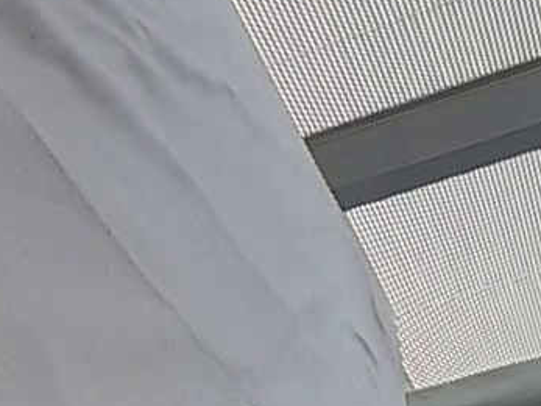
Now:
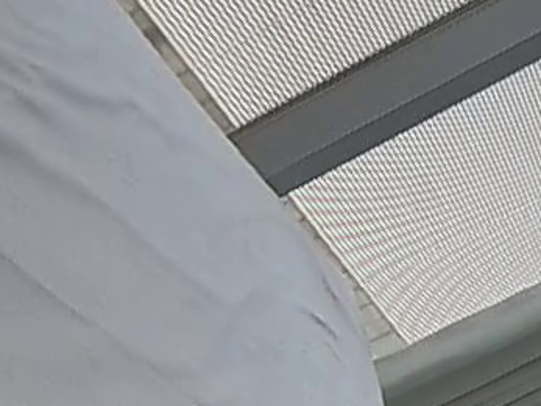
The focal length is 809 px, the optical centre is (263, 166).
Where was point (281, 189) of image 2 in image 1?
[342, 205]
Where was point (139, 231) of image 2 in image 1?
[207, 226]
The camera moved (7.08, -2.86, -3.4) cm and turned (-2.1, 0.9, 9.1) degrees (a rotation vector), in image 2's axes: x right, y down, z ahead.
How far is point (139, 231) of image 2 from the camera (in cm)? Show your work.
Same point in image 1: (207, 226)
Lens distortion: small
Without the rotation = (207, 226) rotated by (2.1, -0.9, -9.1) degrees = (202, 206)
Disparity in x = 202 − 139 = 63 px
Pixels from centre = 202 − 263 = -61 px
Depth = (focal length × move right − pixels from centre × move ahead) ÷ disparity = (809 × 7.08 − (-61) × (-3.4)) ÷ 63 = (5727.72 − 207.4) ÷ 63 = 5520.32 ÷ 63 = 87.6 cm
